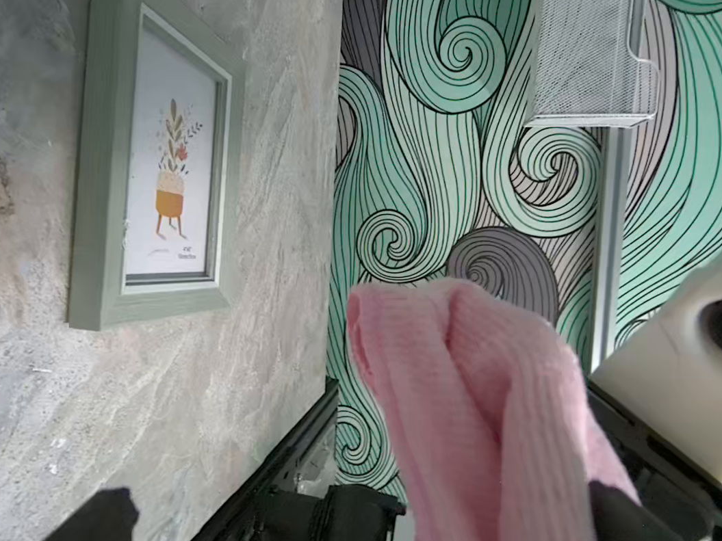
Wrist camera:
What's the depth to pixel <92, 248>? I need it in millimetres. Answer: 244mm
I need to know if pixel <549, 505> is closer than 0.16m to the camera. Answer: Yes
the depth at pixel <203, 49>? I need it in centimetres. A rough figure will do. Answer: 32cm
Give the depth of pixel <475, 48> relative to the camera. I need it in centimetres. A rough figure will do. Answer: 70cm
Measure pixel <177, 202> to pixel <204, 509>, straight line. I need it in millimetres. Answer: 252mm
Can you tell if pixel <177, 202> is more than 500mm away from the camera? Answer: No
